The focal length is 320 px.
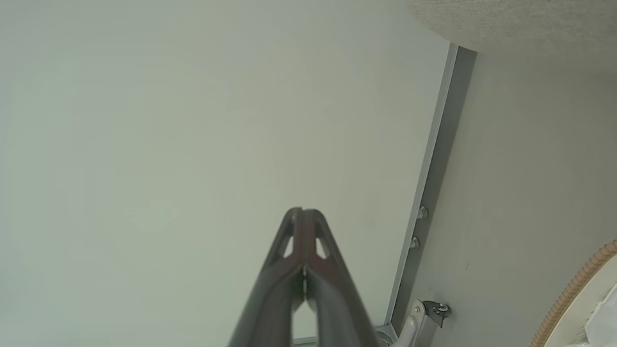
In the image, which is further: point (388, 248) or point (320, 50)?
point (388, 248)

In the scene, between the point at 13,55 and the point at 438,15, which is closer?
the point at 438,15

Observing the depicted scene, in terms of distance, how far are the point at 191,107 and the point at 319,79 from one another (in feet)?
0.788

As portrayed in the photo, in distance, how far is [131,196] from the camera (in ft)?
2.019

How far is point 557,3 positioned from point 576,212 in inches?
15.65

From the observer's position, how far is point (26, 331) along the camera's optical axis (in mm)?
698

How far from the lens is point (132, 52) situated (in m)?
0.518

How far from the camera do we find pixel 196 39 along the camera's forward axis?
53.1 centimetres

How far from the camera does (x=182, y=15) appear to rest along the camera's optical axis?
0.513 meters

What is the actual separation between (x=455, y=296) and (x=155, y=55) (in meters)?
0.783

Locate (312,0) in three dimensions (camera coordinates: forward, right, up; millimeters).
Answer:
(531, 6, 284)

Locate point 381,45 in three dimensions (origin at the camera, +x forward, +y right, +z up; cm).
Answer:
(57.4, 12.8, 22.6)

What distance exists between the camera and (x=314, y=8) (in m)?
0.536

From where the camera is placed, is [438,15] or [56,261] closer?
[438,15]

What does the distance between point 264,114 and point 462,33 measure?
397mm

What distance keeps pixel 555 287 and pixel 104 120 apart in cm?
78.9

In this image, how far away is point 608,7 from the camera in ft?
0.470

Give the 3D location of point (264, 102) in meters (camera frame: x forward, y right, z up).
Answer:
(0.593, -0.082, 0.131)

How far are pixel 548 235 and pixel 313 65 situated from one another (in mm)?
468

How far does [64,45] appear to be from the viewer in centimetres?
49.0

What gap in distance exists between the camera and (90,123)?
545 millimetres

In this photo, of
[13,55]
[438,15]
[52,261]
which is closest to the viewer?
[438,15]

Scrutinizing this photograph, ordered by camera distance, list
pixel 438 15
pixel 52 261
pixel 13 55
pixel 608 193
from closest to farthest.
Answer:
pixel 438 15
pixel 608 193
pixel 13 55
pixel 52 261
